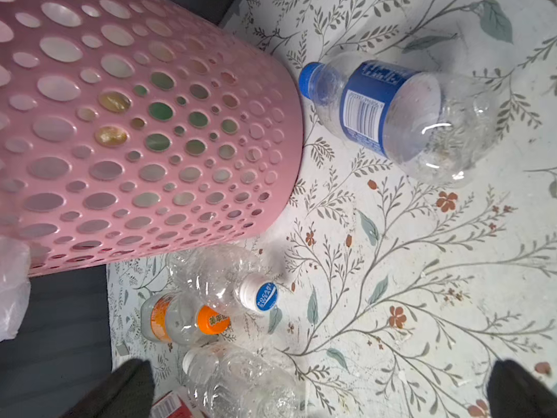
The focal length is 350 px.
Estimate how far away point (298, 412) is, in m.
0.321
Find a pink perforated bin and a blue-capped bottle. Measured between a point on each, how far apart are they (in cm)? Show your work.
Pink perforated bin: at (129, 120), depth ~ 21.6 cm
Blue-capped bottle: at (417, 116), depth ~ 19.5 cm
Gap in the image plane ~ 17.2 cm
Depth gap = 21.6 - 19.5 = 2.1 cm
Distance = sqrt(gap in the image plane**2 + depth gap**2) = sqrt(17.2**2 + 2.1**2) = 17.3 cm
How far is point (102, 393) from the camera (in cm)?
7.9
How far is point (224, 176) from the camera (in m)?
0.278
